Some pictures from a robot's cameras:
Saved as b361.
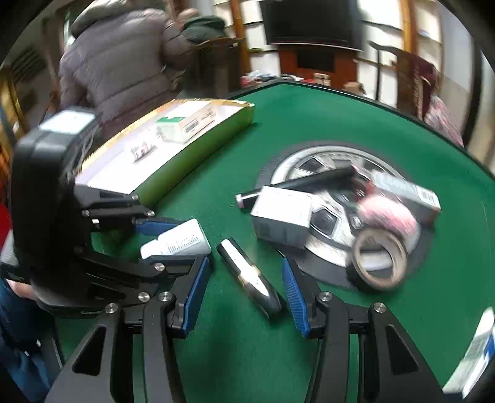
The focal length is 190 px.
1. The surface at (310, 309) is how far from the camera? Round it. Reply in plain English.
Looks like 0.07 m.
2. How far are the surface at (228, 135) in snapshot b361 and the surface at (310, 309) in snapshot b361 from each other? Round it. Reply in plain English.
About 0.28 m.
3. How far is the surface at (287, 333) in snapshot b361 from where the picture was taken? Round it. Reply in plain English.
Close to 0.11 m.
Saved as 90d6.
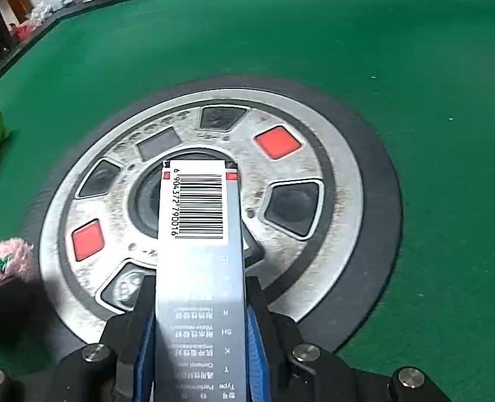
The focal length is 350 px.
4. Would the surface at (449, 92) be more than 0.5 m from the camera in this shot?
Nope.
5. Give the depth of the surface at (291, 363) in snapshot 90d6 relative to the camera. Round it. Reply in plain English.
Its depth is about 0.08 m.
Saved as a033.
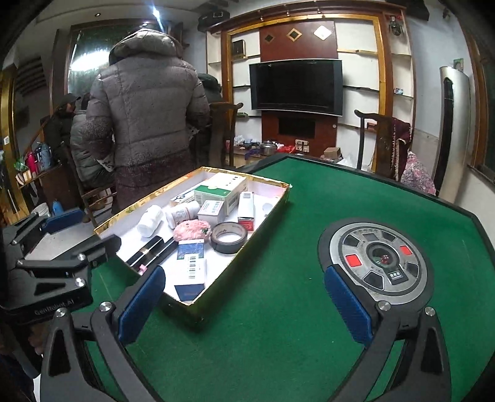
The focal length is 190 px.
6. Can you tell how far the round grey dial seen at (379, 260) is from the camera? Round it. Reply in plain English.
That's 0.24 m.
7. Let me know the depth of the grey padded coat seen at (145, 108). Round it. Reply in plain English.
Somewhere near 0.55 m.
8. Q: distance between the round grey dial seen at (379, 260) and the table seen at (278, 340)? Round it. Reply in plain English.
0.20 m
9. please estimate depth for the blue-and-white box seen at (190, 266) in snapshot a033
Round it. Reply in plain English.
The blue-and-white box seen at (190, 266) in snapshot a033 sits about 0.20 m away.
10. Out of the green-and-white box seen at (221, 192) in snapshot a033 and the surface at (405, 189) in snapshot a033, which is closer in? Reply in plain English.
It looks like the green-and-white box seen at (221, 192) in snapshot a033 is nearer.
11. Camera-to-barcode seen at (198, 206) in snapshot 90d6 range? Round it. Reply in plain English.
Maybe 0.12 m.
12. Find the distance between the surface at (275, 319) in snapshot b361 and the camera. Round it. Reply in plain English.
Around 0.12 m.
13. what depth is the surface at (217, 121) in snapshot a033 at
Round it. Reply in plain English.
Roughly 1.12 m.
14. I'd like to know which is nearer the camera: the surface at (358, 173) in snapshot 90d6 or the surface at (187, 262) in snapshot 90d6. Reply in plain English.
It looks like the surface at (187, 262) in snapshot 90d6 is nearer.
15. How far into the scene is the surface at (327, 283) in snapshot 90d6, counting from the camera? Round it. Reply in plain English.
About 0.15 m.
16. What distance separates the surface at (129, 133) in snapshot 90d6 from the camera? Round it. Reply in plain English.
Maybe 0.25 m.
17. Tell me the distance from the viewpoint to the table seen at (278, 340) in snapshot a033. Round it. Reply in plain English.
It's roughly 0.16 m from the lens.
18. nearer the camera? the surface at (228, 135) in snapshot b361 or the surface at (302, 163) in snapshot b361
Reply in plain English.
That's the surface at (302, 163) in snapshot b361.
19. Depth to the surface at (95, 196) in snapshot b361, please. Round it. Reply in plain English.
The surface at (95, 196) in snapshot b361 sits about 0.14 m away.
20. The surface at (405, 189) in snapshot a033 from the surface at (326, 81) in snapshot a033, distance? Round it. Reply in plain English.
I get 1.83 m.
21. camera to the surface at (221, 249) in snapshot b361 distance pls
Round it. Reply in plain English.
0.15 m or so.
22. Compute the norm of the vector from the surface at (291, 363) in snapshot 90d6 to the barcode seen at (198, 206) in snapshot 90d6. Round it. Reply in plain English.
The distance is about 0.06 m.
